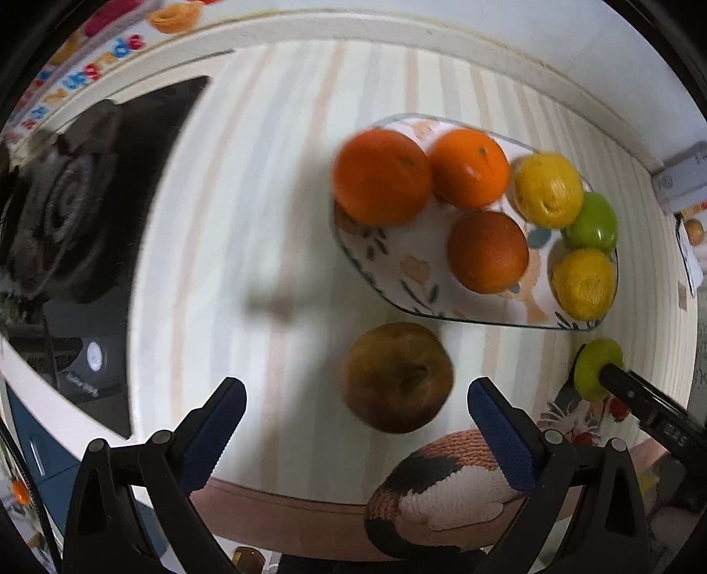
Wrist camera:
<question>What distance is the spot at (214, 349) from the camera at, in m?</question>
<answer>I'd estimate 0.181 metres.</answer>
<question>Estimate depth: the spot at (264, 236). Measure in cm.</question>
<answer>Its depth is about 18.9 centimetres.</answer>
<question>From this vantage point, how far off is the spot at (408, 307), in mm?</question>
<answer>Estimated at 162 millimetres.</answer>
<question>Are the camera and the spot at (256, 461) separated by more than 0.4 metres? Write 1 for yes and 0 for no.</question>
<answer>0</answer>
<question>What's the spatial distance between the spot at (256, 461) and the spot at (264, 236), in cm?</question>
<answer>Looks like 17.4 centimetres.</answer>
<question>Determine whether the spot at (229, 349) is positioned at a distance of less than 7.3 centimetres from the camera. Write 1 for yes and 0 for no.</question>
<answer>0</answer>
